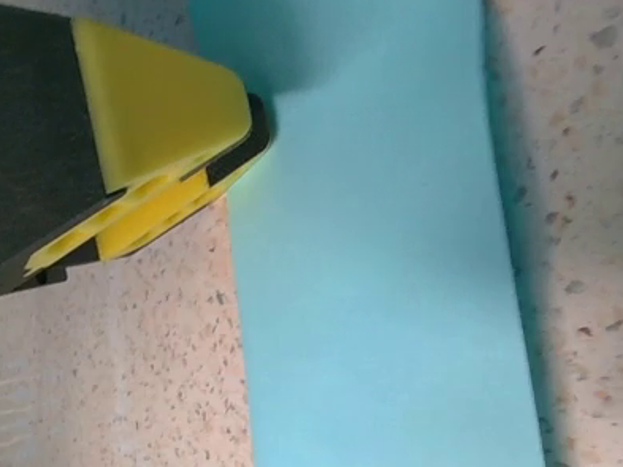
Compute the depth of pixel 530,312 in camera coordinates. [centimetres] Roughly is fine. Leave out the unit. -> 12
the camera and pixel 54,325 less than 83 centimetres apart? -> Yes
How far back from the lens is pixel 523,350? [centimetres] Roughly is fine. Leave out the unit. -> 12
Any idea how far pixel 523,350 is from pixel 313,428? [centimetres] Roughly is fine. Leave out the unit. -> 7
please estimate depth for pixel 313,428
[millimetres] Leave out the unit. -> 173
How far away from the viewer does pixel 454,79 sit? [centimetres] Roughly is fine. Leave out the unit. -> 13
